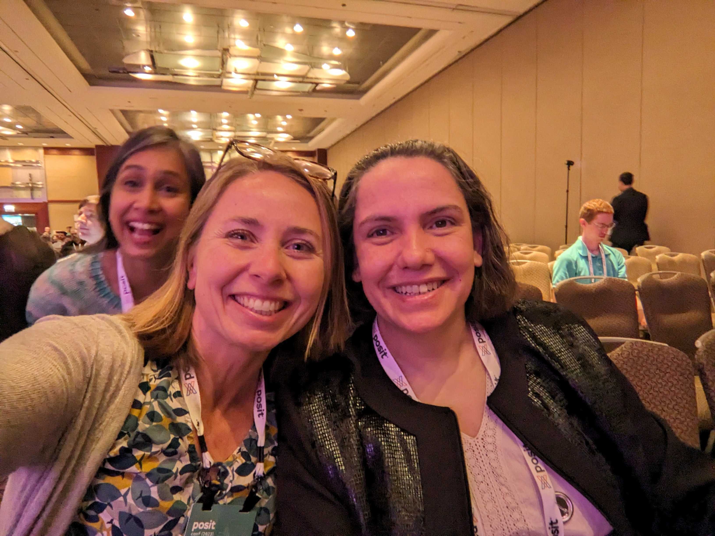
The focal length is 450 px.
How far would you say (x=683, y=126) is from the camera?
18.8 ft

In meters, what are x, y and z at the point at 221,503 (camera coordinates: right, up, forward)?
(-0.32, -0.55, 1.06)

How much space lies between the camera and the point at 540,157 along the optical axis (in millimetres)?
8062

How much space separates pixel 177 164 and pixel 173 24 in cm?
786

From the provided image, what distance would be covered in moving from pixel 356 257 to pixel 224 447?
0.62 m

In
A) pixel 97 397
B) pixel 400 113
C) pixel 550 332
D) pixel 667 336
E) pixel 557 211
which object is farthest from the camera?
pixel 400 113

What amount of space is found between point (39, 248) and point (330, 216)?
4.36 ft

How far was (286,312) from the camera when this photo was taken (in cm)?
117

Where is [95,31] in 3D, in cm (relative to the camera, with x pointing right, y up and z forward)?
(-482, 434, 834)

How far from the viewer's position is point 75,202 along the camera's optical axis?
1998 centimetres

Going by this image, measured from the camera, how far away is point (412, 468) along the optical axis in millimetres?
1129

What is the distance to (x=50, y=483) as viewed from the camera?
0.90 metres

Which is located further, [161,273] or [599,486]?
[161,273]

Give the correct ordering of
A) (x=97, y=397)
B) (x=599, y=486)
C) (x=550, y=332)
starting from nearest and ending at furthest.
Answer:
(x=97, y=397)
(x=599, y=486)
(x=550, y=332)

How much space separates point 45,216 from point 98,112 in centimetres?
938

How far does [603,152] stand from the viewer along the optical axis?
22.5ft

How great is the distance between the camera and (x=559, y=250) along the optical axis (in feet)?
22.3

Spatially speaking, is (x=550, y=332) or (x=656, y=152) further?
(x=656, y=152)

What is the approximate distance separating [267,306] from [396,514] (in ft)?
1.93

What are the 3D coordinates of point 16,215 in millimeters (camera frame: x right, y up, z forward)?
(-14531, 2224, 19344)

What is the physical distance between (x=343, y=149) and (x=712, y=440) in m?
17.2

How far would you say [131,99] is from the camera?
1173cm

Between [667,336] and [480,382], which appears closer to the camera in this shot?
[480,382]
